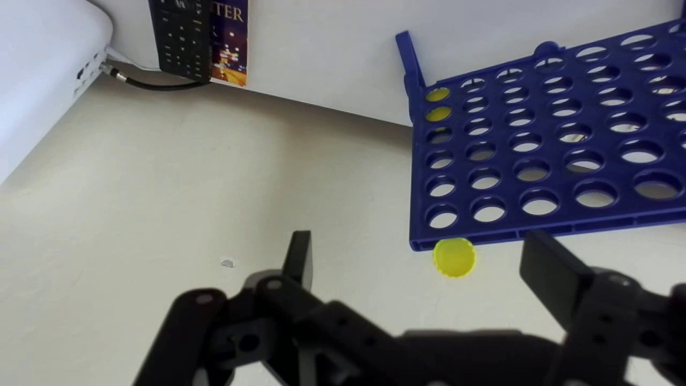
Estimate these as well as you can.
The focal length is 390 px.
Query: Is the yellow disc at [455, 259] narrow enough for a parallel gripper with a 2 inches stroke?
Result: Yes
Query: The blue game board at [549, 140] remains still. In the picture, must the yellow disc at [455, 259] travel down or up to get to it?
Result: Up
